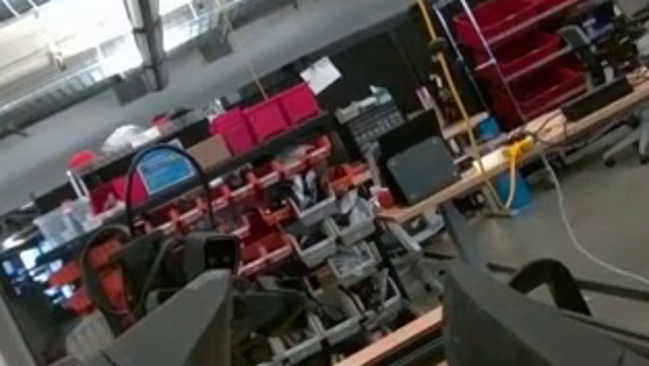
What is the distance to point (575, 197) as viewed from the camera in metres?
4.56

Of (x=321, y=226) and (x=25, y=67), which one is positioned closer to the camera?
(x=321, y=226)

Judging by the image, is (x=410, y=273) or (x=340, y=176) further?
(x=410, y=273)

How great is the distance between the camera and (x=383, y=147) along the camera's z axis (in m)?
2.45

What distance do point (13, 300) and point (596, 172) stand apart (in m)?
4.26

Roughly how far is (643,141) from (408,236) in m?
2.02

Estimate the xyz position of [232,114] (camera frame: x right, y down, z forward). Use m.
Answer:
(-0.336, -0.247, 2.402)

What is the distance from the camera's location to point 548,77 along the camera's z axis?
190.67 inches

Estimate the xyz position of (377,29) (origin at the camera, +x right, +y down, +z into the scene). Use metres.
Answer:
(0.374, -1.119, 4.938)

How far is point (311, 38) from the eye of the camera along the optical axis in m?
4.88

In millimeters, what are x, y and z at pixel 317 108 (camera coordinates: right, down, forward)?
(-31, -268, 2422)

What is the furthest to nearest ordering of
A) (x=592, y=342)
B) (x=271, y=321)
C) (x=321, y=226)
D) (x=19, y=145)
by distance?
1. (x=19, y=145)
2. (x=321, y=226)
3. (x=271, y=321)
4. (x=592, y=342)

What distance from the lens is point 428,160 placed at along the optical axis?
247.1cm

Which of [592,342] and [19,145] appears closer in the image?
[592,342]

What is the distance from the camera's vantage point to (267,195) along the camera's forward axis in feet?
7.87

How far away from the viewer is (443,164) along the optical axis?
2479 millimetres

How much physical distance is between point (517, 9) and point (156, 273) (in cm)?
475.2

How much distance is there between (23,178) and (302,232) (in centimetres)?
304.1

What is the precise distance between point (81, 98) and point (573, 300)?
173.23 inches

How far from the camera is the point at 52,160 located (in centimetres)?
463.7

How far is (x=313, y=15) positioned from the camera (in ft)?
16.03

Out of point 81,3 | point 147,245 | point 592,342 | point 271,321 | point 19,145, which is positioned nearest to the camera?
point 592,342

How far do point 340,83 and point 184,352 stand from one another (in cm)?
488.0
